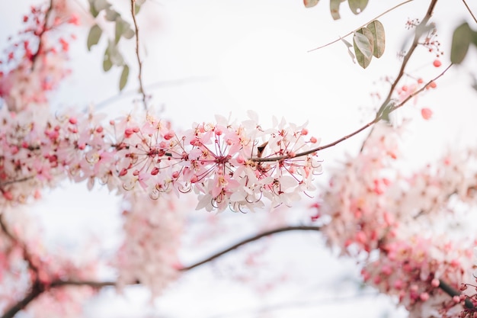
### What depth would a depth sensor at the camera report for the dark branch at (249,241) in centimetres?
143.1 centimeters

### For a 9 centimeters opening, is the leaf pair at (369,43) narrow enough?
Yes

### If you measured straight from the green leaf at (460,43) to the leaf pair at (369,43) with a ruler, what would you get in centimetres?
17.6 centimeters

